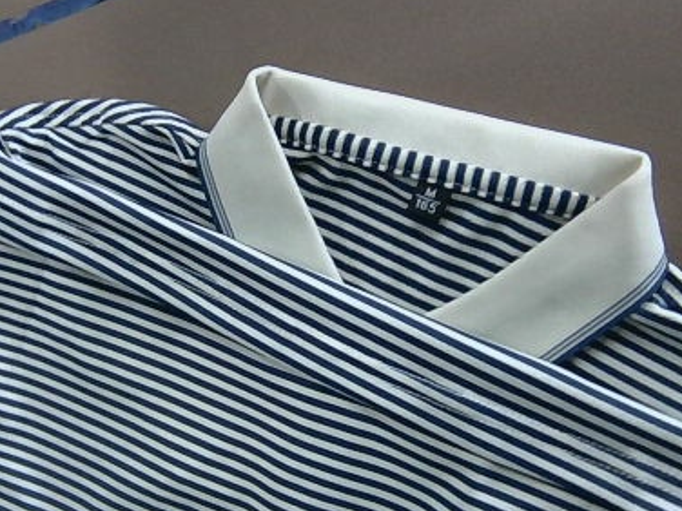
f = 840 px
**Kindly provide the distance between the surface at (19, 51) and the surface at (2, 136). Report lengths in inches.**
3.2 in

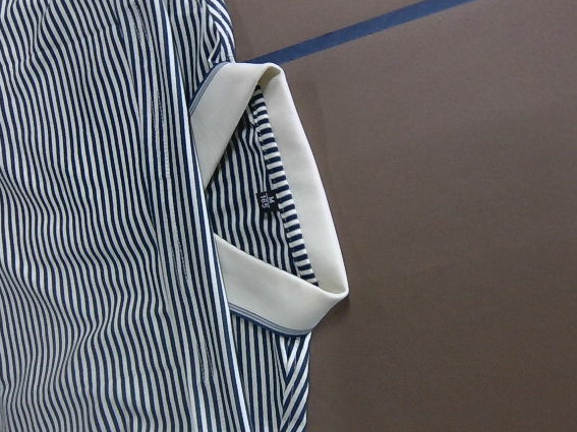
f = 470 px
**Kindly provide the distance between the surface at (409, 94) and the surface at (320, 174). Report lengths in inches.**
3.0 in

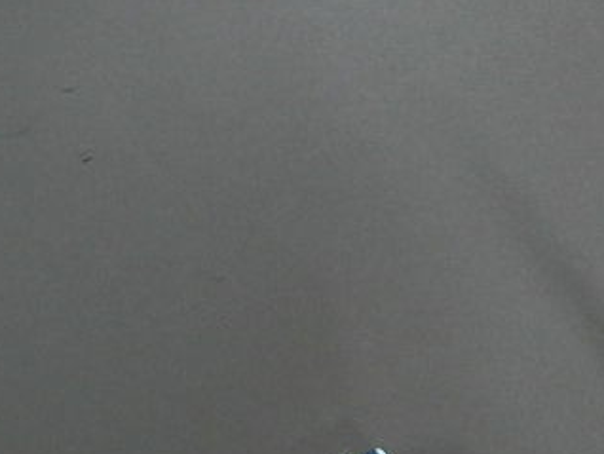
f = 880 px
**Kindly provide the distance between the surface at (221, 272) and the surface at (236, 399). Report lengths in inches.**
1.3 in

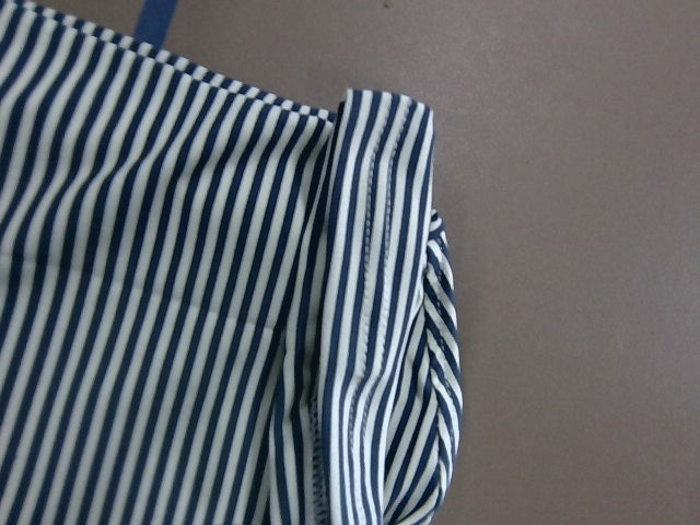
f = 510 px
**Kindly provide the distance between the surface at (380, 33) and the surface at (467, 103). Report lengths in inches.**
1.7 in

